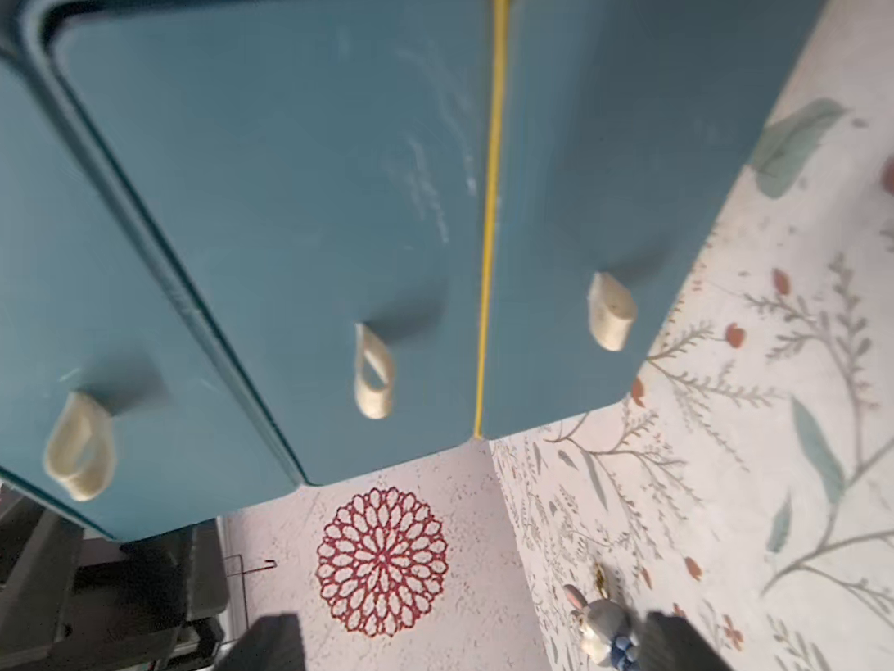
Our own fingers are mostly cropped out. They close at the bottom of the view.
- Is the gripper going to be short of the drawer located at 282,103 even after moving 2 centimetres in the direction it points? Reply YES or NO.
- YES
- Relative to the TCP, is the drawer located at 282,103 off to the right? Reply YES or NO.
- NO
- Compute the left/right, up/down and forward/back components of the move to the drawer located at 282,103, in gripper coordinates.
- left 3.5 centimetres, up 7.9 centimetres and forward 4.3 centimetres
